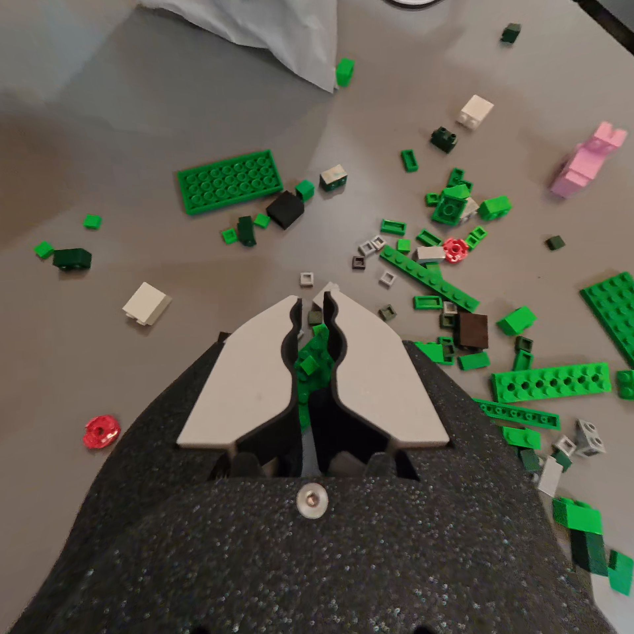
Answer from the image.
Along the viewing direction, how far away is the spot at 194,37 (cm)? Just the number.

21.7

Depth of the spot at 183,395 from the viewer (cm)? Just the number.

7.5

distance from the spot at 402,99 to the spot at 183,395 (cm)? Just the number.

25.1

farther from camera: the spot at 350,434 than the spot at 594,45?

nope

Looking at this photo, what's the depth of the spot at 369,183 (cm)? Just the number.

18.5

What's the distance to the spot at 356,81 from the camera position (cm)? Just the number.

20.8

